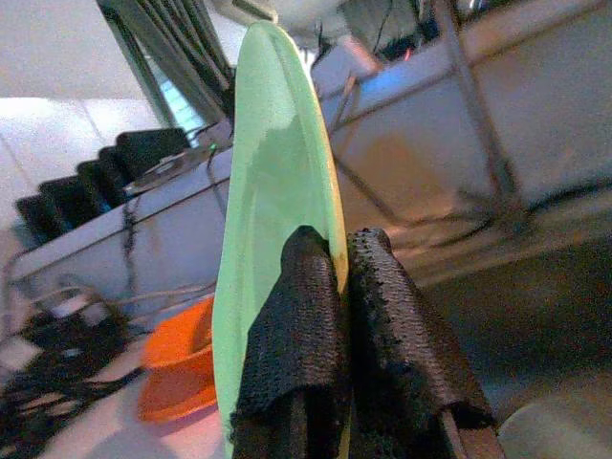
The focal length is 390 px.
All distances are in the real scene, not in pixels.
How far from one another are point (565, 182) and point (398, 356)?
1.613 ft

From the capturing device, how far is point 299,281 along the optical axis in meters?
0.069

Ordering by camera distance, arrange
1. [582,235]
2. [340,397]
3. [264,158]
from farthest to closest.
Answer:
[582,235] → [264,158] → [340,397]

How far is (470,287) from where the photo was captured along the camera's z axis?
42.3 centimetres

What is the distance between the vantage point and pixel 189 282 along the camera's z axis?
0.653 metres

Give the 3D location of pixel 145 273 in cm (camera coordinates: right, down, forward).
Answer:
(-28.3, 8.7, 67.7)

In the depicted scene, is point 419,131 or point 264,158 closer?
point 264,158

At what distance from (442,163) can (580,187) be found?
0.519 feet

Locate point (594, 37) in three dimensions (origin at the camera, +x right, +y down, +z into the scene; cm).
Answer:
(29.9, -19.3, 39.5)

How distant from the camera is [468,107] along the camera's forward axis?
413mm

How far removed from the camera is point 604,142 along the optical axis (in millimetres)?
426

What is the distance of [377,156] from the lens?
0.498 meters

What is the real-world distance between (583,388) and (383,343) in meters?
0.465

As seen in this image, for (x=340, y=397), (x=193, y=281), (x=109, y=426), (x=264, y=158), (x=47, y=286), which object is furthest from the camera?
(x=47, y=286)

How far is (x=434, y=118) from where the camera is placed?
465mm

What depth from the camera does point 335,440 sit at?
5.9cm

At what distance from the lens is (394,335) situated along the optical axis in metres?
0.061

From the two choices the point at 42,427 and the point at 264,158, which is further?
the point at 42,427

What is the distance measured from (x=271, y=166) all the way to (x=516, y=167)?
1.269ft

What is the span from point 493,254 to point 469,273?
0.034 metres

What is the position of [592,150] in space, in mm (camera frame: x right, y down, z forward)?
(325, -84, 432)

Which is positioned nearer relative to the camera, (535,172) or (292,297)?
(292,297)

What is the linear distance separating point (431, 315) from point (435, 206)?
450mm
